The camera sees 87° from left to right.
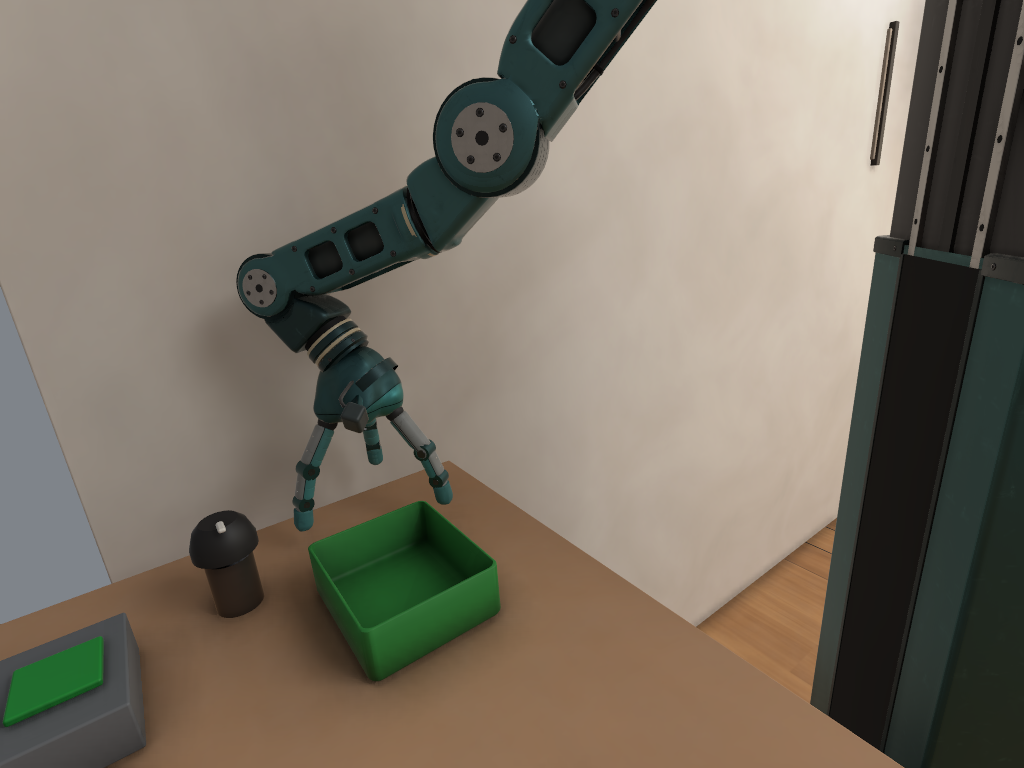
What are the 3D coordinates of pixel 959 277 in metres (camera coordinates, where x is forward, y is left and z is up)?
(0.423, -0.351, 0.084)

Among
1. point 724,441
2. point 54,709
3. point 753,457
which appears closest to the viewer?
point 54,709

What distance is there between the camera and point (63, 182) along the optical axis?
51.3 centimetres

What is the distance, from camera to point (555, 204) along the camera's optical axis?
33.78 inches

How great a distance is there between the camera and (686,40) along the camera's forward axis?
37.21 inches

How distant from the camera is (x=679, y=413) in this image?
118.2cm

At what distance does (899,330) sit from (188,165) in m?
0.73

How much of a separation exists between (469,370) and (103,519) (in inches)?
19.01

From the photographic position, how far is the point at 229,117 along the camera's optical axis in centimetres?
57.8

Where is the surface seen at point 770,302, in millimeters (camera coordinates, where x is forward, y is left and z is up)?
(1300, -623, 196)

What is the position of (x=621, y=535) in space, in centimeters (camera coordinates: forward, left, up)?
(115.8, -23.5, -32.5)

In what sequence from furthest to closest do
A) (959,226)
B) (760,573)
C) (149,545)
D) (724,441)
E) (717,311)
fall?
(760,573) → (724,441) → (717,311) → (149,545) → (959,226)

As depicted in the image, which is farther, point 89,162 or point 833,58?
point 833,58

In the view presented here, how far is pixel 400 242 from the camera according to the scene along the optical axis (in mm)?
493

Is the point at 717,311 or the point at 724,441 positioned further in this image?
the point at 724,441

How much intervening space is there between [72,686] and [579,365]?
0.77 m

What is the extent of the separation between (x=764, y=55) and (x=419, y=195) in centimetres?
97.6

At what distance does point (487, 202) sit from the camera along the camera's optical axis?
0.48 meters

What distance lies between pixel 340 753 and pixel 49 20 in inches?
25.82

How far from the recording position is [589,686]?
15.31 inches

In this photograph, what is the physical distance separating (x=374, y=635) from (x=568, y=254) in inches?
26.46

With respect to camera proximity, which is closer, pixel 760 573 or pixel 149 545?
pixel 149 545

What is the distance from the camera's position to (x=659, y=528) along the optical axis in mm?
1237
